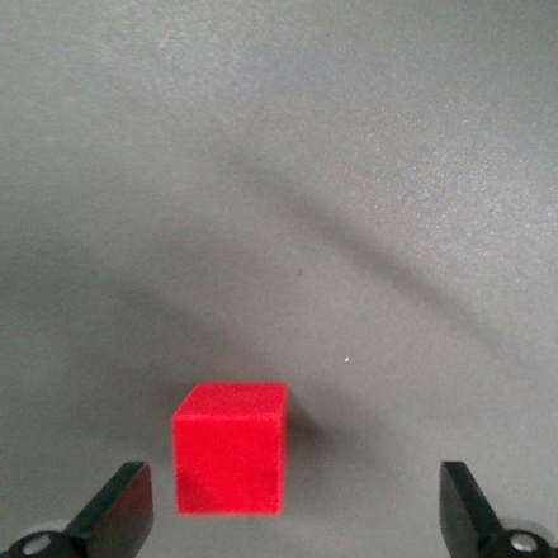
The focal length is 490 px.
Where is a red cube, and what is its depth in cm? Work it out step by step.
Pixel: (230, 447)
Opposite edges: (173, 449), (285, 449)
Apparent size = 285 - 173 = 112 px
Real size ≈ 3.5 cm
Depth = focal length × real size / apparent size = 490 × 3.5 / 112 = 15.3 cm
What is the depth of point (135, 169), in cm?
18.2
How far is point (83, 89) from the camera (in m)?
0.178
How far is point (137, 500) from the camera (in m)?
0.140
